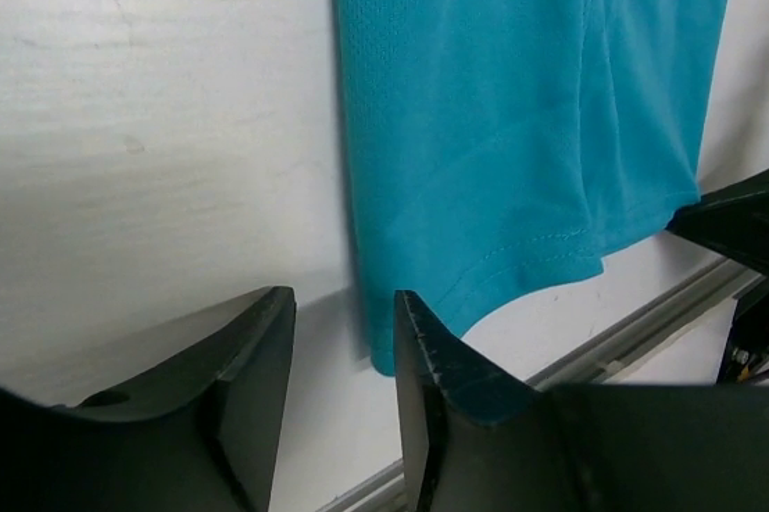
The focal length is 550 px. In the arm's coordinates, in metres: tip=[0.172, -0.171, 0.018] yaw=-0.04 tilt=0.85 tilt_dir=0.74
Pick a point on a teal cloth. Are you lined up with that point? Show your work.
Teal cloth: pixel (529, 43)
Where the gripper would land if lowered straight down: (322, 291)
Gap right in the image ~ 0.076 m
Gap up in the image ~ 0.067 m
Image right, in the arm's axes = (cos(yaw), sin(yaw)) = (cos(-0.04), sin(-0.04)) = (0.999, -0.040)
Image up, in the arm's axes = (-sin(yaw), cos(yaw)) = (0.040, 0.999)
Move = gap right * image right + gap up * image up = 0.076 * (0.999, -0.040) + 0.067 * (0.040, 0.999) = (0.079, 0.064) m
Goal = tip + move = (0.172, -0.171) + (0.079, 0.064) = (0.251, -0.107) m
Distance to move = sqrt(0.079**2 + 0.064**2) = 0.102 m
Lined up (within 0.02 m)? 0.102 >= 0.02, so no
